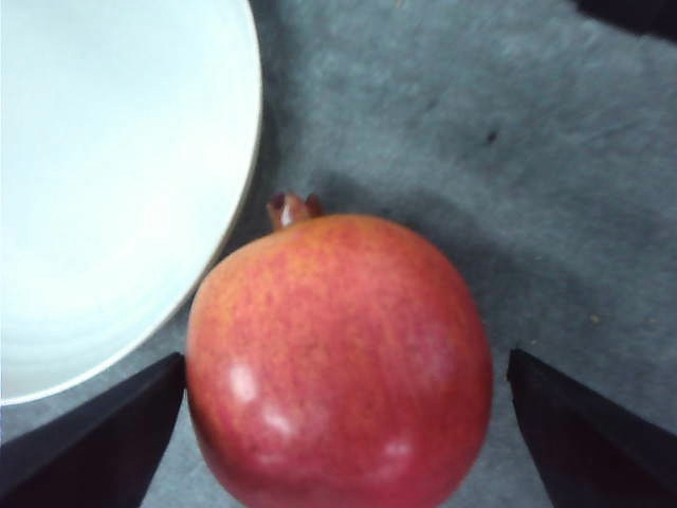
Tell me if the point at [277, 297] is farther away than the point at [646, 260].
No
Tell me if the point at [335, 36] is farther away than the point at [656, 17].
Yes
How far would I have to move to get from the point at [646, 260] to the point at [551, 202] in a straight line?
3.3 cm
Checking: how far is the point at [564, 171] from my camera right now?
15.6 cm
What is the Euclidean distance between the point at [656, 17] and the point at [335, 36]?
10.4 cm
